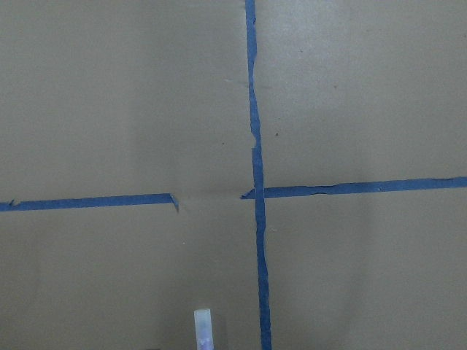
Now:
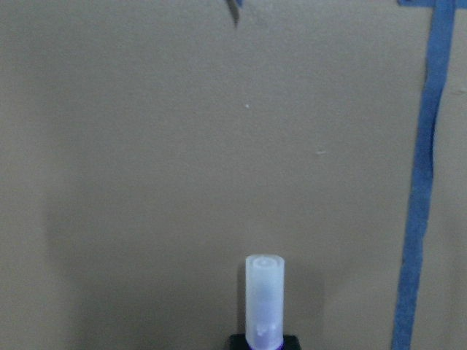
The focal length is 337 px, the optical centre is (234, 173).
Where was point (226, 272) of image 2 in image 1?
[179, 319]
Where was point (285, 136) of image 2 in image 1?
[200, 255]
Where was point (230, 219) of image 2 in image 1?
[180, 293]
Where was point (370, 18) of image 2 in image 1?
[230, 205]
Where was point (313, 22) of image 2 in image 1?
[207, 208]
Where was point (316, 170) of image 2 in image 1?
[215, 269]
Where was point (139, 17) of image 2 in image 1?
[141, 212]
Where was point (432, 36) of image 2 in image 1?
[256, 210]
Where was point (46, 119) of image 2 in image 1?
[106, 253]
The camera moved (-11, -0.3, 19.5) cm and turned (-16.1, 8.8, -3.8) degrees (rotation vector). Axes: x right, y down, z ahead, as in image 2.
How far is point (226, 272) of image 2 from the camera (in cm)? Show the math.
In image 1: (179, 319)
Lens distortion: small
Corrected for the turn = (179, 319) rotated by (16.1, -8.8, 3.8) degrees = (124, 214)
Shift in x = 124 - 226 = -102 px
Pixels from centre = 124 - 234 = -110 px
Depth = (focal length * move right - pixels from centre * move ahead) / shift = (337 * (-11) - (-110) * 19.5) / (-102) = (-3707 - (-2145)) / (-102) = -1562 / (-102) = 15.3 cm
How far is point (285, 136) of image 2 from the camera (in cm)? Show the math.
In image 1: (200, 255)
Lens distortion: small
Corrected for the turn = (200, 255) rotated by (16.1, -8.8, 3.8) degrees = (146, 155)
Shift in x = 146 - 285 = -139 px
Pixels from centre = 146 - 234 = -88 px
Depth = (focal length * move right - pixels from centre * move ahead) / shift = (337 * (-11) - (-88) * 19.5) / (-139) = (-3707 - (-1716)) / (-139) = -1991 / (-139) = 14.3 cm
